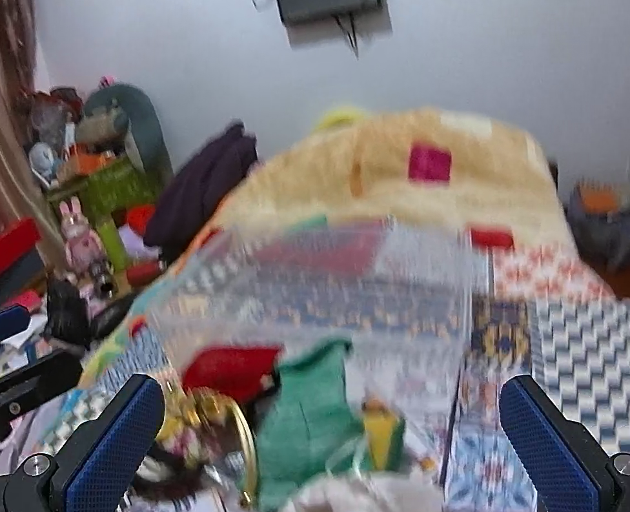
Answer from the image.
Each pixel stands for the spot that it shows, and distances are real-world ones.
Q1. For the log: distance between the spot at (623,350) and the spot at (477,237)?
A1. 33.7 cm

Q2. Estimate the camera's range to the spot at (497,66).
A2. 128.8 cm

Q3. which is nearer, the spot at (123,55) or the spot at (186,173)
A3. The spot at (186,173)

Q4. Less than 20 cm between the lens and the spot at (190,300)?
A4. No

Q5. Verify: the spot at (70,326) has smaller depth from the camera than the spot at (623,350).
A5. No

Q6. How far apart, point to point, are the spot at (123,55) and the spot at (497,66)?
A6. 170.6 cm

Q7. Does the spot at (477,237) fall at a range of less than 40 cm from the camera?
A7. No

